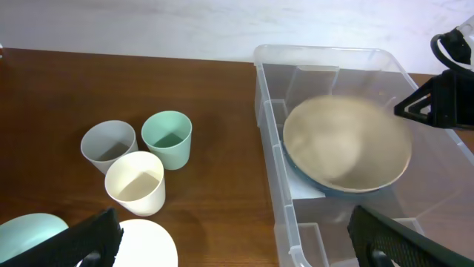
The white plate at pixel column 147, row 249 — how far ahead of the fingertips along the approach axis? The along-axis distance from the fingertips to the white plate at pixel column 147, row 249 works out to 0.155 meters.
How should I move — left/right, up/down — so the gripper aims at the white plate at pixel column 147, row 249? Aiming the tool tip at the white plate at pixel column 147, row 249 without moving forward requires 0.125 meters left and 0.217 meters down.
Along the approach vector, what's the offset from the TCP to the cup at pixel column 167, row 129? In the pointing direction, the distance still to close between the jaws and the cup at pixel column 167, row 129 is 0.308 meters.
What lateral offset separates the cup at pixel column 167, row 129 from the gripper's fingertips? Seen from the wrist camera, the cup at pixel column 167, row 129 is offset from the fingertips by 0.122 meters left.
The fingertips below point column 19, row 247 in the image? No.
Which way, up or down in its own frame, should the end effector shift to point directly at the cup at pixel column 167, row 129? For pointing at the cup at pixel column 167, row 129, the required vertical shift in the gripper's own frame is down.
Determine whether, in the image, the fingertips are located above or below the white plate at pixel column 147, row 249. The fingertips appear above the white plate at pixel column 147, row 249 in the image.
